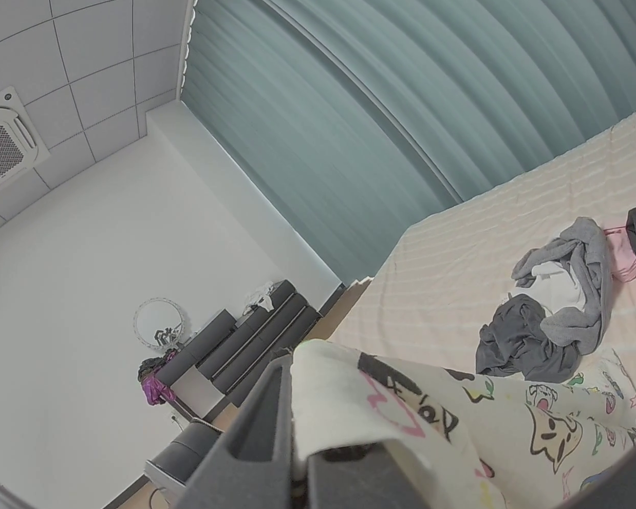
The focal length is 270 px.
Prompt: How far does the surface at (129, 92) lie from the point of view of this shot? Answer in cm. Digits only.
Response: 185.7

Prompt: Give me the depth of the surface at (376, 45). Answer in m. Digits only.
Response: 1.160

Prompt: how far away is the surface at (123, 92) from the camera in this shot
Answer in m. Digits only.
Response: 1.809

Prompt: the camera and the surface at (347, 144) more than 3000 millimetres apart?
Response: no

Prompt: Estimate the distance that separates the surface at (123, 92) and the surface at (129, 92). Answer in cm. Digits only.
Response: 6.2

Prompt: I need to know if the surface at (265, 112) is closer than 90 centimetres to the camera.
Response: no

